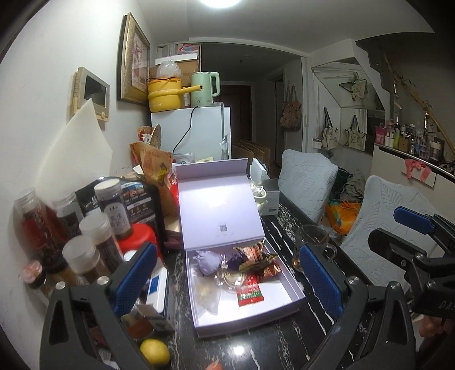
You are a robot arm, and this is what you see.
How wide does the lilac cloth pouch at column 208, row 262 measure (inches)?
The real-world width of the lilac cloth pouch at column 208, row 262 is close to 2.3 inches.
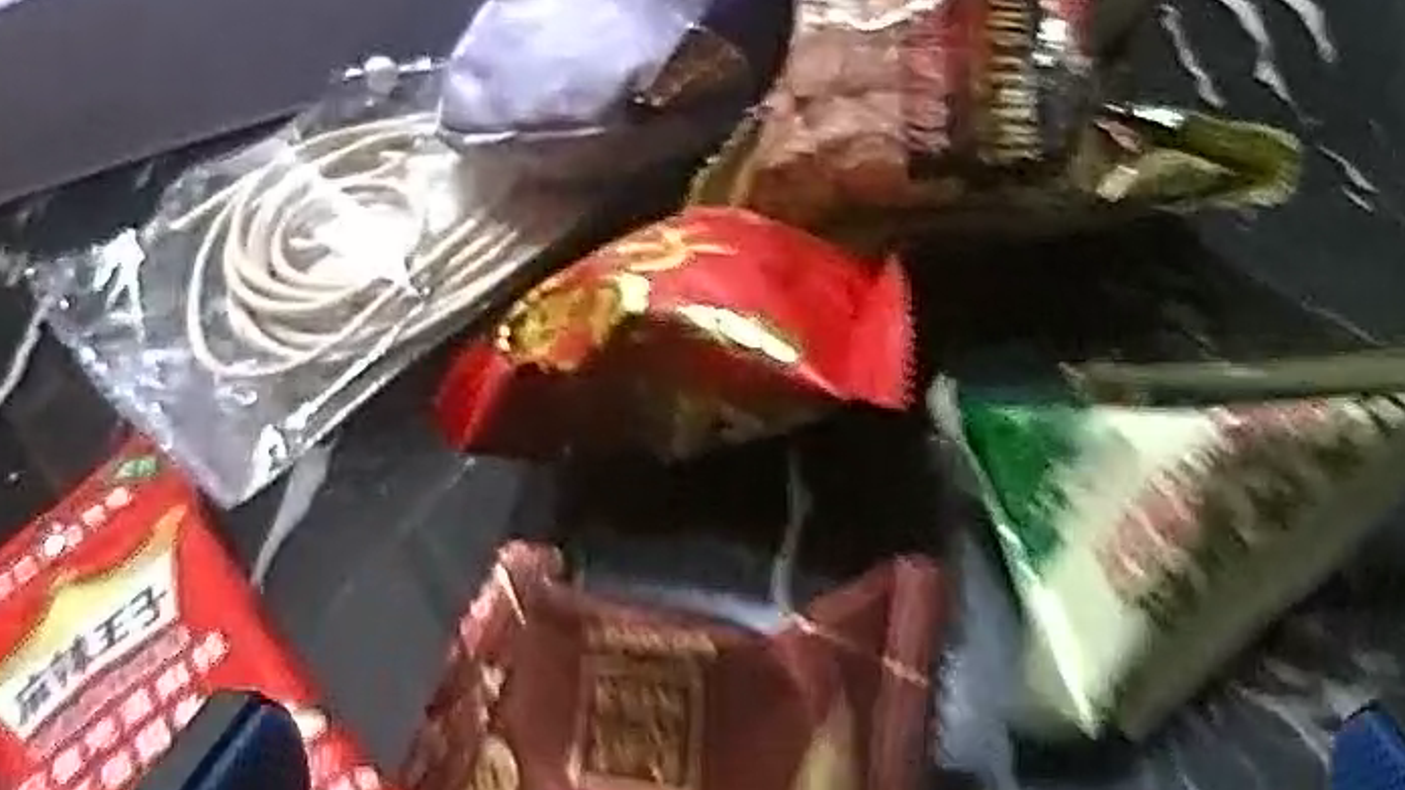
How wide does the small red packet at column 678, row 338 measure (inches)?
The real-world width of the small red packet at column 678, row 338 is close to 1.3 inches.
